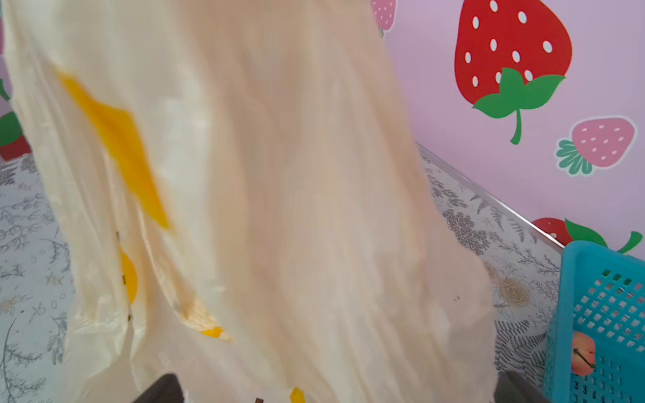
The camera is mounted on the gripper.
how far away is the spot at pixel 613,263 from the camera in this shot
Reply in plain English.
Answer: Judging by eye, the spot at pixel 613,263 is 35.7 cm from the camera.
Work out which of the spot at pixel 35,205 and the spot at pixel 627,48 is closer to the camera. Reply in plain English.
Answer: Looking at the spot at pixel 35,205 and the spot at pixel 627,48, what sits nearer the lens is the spot at pixel 627,48.
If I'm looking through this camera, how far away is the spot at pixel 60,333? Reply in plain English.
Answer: From the lens, the spot at pixel 60,333 is about 39.4 cm away.
